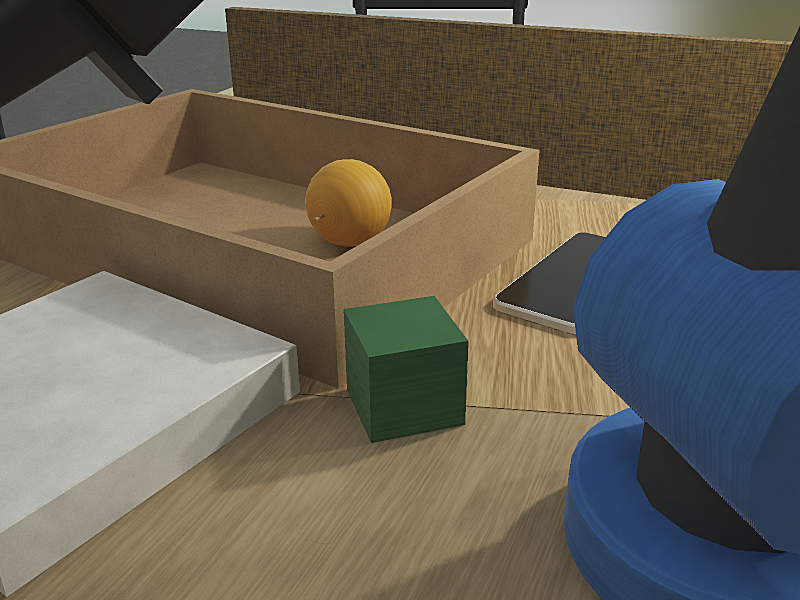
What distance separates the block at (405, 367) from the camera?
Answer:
I'd estimate 16.1 inches.
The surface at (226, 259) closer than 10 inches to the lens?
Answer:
no
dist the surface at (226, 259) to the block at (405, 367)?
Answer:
It comes to 5.5 inches.
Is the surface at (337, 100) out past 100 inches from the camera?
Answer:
no
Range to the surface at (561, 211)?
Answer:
Approximately 28.2 inches.
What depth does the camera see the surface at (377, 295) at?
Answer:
Maybe 18.9 inches.
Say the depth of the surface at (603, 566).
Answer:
12.7 inches or so.
